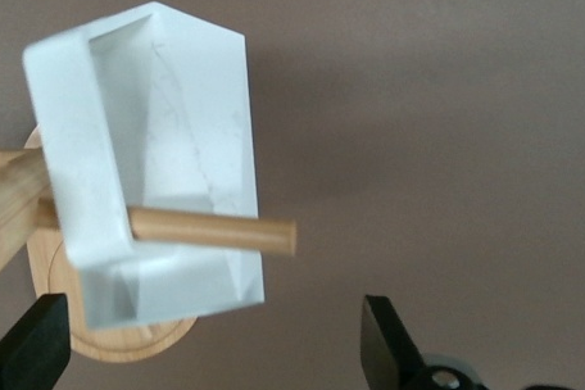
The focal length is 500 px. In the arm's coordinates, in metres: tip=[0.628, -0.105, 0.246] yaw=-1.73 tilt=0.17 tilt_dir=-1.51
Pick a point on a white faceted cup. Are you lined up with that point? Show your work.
White faceted cup: at (180, 146)
Spot straight below the gripper: (185, 197)
Offset right in the image ≈ -0.011 m
Offset up in the image ≈ 0.060 m
Image right, in the arm's axes = (cos(yaw), sin(yaw)) = (cos(-1.73), sin(-1.73)) = (-0.159, -0.987)
Image up, in the arm's axes = (-sin(yaw), cos(yaw)) = (0.987, -0.159)
Move = offset right × image right + offset up × image up = -0.011 × (-0.159, -0.987) + 0.060 × (0.987, -0.159) = (0.061, 0.001) m
New position = tip + move = (0.628, -0.105) + (0.061, 0.001) = (0.689, -0.104) m
Distance to move = √(0.061² + 0.001²) = 0.061 m
Lined up (within 0.02 m)? 0.061 ≥ 0.02, so no
